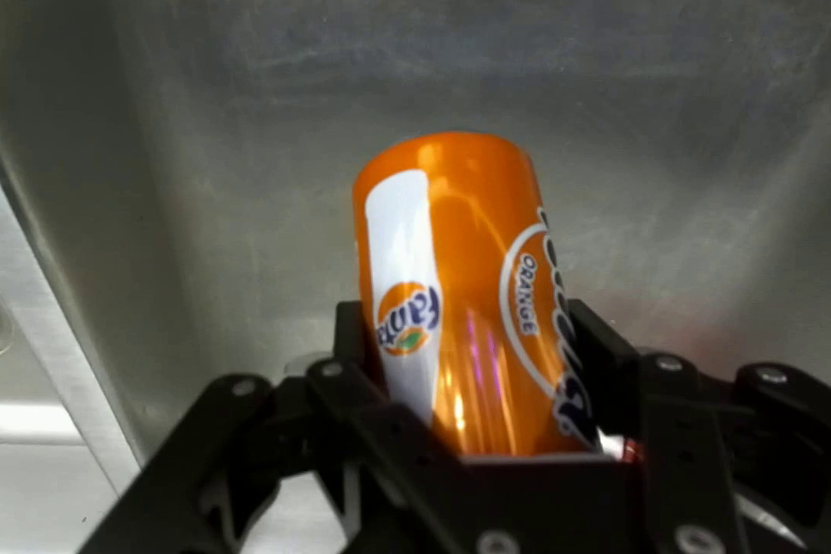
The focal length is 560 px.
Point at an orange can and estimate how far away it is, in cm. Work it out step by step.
Location: (468, 239)
Edges: (367, 326), (561, 280)
Apparent size = sqrt((561 - 367)**2 + (326 - 280)**2) = 199 px
Physical size ~ 5.2 cm
Distance from the camera = focal length * physical size / apparent size = 560 * 5.2 / 199 = 14.6 cm
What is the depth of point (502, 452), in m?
0.122
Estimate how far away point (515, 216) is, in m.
0.145
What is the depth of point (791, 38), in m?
0.256
